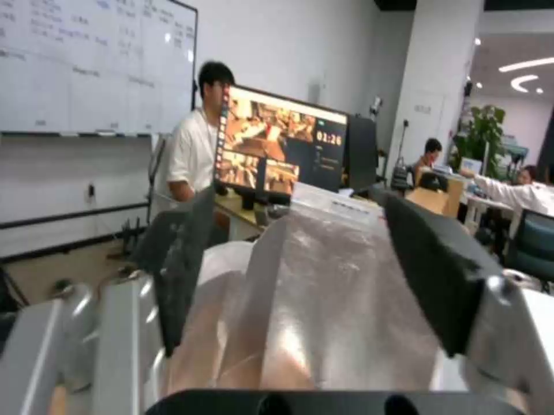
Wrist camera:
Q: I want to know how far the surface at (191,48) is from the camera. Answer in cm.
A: It's roughly 281.5 centimeters from the lens.
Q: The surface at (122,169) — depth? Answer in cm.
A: Looks like 267.0 centimeters.
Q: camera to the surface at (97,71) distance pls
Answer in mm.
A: Its depth is about 2224 millimeters.
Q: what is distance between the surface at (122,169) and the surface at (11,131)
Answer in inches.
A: The distance is about 33.6 inches.
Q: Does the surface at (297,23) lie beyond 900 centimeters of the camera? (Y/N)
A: N
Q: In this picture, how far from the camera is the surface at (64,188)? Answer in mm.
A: 2342 millimeters, roughly.
